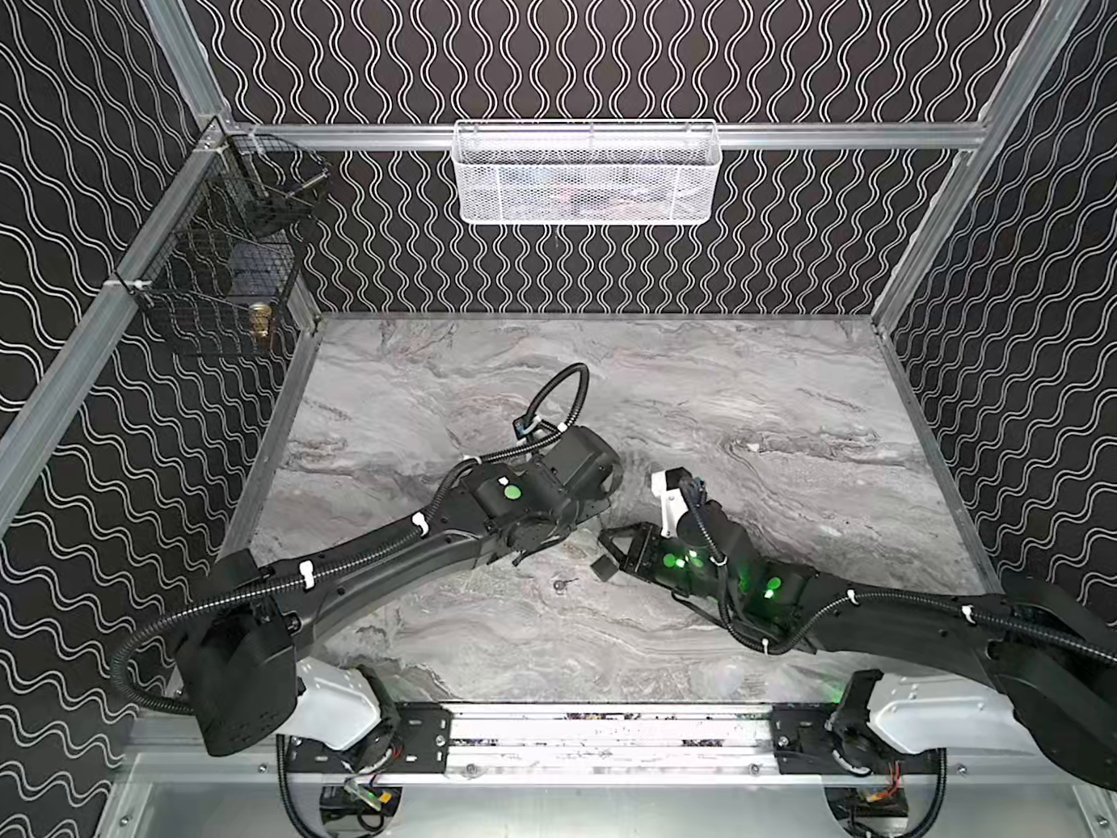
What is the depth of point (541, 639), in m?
0.839
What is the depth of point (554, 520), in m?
0.590
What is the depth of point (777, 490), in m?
0.986
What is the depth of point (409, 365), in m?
1.142
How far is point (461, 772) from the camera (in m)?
0.739
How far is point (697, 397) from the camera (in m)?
1.099
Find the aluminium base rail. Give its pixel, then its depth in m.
(576, 743), 0.769 m
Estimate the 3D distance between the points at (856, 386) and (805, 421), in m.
0.146
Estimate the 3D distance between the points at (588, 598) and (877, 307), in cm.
84.9
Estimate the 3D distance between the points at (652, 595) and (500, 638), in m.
0.225
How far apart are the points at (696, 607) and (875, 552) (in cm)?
39.3
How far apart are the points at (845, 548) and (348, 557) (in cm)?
76.0
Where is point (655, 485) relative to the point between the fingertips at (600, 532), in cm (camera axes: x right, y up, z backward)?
6.8, 6.9, 3.3
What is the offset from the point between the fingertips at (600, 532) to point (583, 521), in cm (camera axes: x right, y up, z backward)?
-2.6, 3.7, 9.6
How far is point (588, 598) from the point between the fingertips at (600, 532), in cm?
12.9
